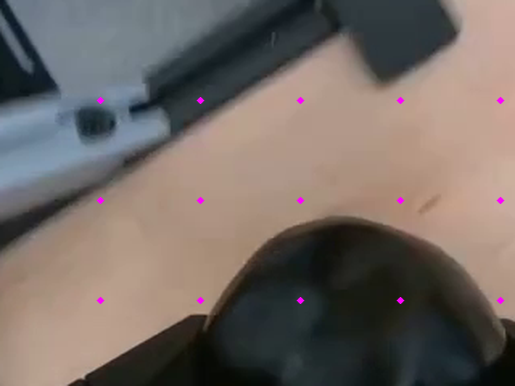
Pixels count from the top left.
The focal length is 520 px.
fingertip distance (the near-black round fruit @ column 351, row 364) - 3.1 cm
